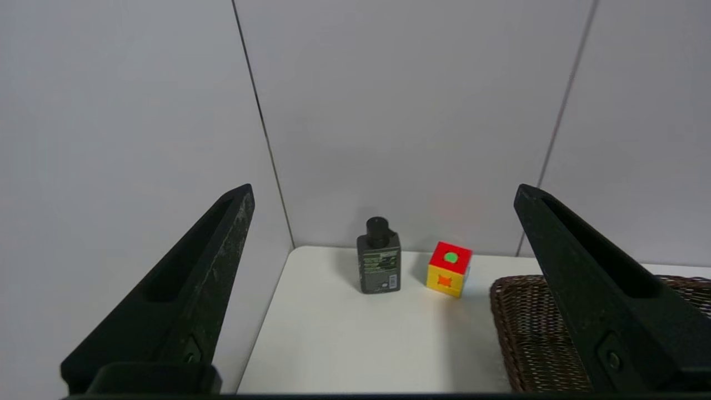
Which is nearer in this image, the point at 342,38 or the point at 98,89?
the point at 98,89

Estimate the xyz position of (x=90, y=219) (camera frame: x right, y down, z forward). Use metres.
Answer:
(-0.198, 0.017, 0.268)

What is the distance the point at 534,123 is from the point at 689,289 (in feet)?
0.957

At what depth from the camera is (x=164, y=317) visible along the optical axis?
0.069 m

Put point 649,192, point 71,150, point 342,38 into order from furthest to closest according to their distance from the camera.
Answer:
point 649,192 > point 342,38 > point 71,150

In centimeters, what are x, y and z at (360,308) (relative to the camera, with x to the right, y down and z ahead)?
(1.3, 17.3, 55.7)

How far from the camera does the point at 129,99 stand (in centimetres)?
30.0

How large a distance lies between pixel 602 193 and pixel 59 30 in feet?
2.057

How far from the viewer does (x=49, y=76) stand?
236mm

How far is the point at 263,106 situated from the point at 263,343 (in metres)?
0.345

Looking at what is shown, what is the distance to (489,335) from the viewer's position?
0.505m

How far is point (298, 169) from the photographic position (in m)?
0.579

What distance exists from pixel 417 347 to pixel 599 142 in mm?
364

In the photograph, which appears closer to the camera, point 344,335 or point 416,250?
point 344,335

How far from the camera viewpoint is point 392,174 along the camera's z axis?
55.2 centimetres

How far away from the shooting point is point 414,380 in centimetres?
46.4

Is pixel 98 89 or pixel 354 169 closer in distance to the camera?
pixel 98 89

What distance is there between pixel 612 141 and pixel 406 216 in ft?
0.988

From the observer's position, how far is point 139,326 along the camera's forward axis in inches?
2.64

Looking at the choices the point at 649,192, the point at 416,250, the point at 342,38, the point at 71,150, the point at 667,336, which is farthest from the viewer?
the point at 416,250

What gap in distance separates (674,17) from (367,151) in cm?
36.9

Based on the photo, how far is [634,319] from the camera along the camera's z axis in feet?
0.226

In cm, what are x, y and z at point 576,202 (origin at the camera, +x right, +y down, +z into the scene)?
(33.1, 0.8, 52.4)
